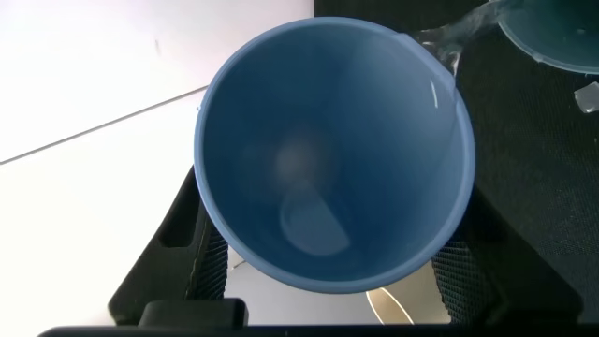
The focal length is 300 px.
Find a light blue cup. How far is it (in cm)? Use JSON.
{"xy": [333, 158], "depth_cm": 13.1}
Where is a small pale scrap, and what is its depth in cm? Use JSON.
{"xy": [585, 95], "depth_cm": 17.3}
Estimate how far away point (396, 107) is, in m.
0.099
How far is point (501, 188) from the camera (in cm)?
24.8
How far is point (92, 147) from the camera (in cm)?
39.6
